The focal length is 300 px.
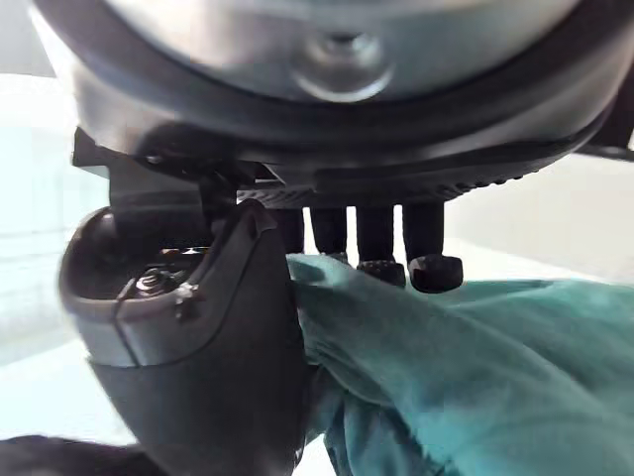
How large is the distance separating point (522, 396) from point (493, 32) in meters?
0.079

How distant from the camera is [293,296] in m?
0.084

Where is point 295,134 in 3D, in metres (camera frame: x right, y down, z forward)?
(-0.005, -0.020, 0.055)

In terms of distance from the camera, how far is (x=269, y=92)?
1.99 inches

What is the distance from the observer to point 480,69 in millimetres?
48

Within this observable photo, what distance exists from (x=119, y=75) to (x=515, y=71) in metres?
0.064

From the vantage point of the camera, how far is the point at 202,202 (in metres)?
0.062

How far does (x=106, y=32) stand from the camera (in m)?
0.044

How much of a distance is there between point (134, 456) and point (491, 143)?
0.113m

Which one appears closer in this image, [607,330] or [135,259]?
[135,259]

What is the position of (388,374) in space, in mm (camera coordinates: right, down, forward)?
(19, 37, 85)

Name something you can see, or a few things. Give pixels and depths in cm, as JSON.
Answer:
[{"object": "teal cloth", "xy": [476, 347], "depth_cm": 8.4}]

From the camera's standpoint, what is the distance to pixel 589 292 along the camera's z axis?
0.111 m

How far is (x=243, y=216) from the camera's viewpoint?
2.52 inches

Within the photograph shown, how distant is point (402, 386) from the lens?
0.083m

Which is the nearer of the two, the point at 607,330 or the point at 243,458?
the point at 243,458

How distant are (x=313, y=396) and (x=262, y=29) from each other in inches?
3.66

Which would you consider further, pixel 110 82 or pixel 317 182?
pixel 317 182
